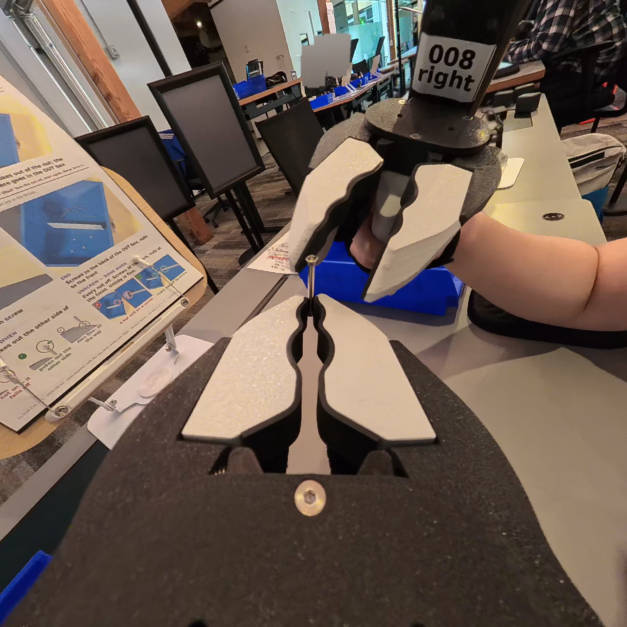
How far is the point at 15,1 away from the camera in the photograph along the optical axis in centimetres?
265.4

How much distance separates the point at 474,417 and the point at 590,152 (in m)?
1.796

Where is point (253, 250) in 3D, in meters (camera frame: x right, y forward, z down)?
(-0.509, 2.248, -0.540)

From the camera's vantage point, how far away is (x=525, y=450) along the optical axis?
27.3 cm

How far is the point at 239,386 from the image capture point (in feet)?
0.252

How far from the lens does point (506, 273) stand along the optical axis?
29.0cm

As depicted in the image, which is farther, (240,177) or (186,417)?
(240,177)

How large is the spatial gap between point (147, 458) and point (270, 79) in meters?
3.382

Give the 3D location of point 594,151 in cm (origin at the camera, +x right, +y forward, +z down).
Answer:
(125.6, 117.5, -72.4)

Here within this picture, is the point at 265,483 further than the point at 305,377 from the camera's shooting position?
No

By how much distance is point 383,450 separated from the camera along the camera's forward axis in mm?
62

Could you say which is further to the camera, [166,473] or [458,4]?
[458,4]

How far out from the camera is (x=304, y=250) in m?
0.115

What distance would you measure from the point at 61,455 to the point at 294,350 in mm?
579

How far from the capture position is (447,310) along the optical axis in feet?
1.432

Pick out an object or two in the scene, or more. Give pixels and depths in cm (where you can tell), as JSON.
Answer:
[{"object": "grey table", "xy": [508, 407], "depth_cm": 30.7}, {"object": "blue bin", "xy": [407, 292]}, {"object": "instruction board", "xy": [85, 271], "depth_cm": 34.4}]

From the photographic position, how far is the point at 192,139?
31.48 inches

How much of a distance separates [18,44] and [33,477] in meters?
4.382
